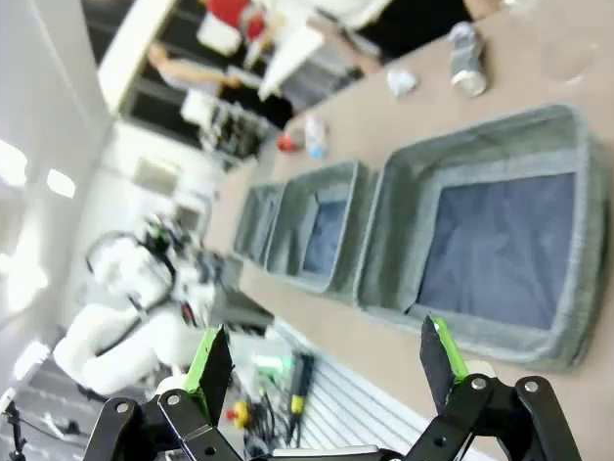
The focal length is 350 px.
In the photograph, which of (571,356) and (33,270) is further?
(33,270)

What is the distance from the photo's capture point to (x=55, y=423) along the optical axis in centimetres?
144.5

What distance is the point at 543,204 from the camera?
32.0 cm

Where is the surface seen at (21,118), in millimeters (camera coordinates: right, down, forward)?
(-2325, -931, 2155)

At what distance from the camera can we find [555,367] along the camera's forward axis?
9.34 inches

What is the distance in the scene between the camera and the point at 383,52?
2.740 feet

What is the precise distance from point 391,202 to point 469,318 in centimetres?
18.6

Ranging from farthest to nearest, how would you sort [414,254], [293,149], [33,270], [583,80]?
[33,270] → [293,149] → [414,254] → [583,80]

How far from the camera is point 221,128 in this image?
5058 mm

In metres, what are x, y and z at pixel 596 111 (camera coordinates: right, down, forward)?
(0.313, -0.131, 0.279)

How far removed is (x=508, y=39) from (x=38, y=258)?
4.731 m

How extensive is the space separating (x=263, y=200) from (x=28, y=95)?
256.5cm

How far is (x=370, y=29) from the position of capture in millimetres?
754

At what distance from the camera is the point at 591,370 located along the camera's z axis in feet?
0.727

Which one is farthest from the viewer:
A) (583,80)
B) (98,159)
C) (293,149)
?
(98,159)

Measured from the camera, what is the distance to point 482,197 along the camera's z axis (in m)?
0.400

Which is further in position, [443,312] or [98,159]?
[98,159]

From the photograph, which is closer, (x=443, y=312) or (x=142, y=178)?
(x=443, y=312)

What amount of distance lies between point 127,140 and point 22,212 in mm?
3261

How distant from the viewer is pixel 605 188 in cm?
25.6

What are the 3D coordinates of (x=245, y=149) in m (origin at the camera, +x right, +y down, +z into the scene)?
(-0.913, -1.218, 5.231)

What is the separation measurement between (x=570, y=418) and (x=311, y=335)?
51.1 centimetres

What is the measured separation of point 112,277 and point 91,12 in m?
5.437
